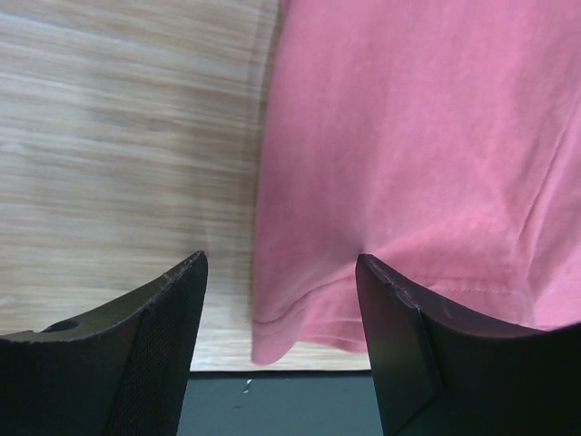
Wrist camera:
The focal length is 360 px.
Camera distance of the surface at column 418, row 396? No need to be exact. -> 83 mm.
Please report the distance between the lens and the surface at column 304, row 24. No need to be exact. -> 126 mm.
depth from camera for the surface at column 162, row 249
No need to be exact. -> 144 mm.
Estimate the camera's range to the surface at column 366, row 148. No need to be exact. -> 145 mm.
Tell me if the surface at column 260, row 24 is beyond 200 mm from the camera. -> No.
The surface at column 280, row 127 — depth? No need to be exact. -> 135 mm.
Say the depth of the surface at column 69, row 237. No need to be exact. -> 135 mm.
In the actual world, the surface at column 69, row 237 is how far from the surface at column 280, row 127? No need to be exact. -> 91 mm.
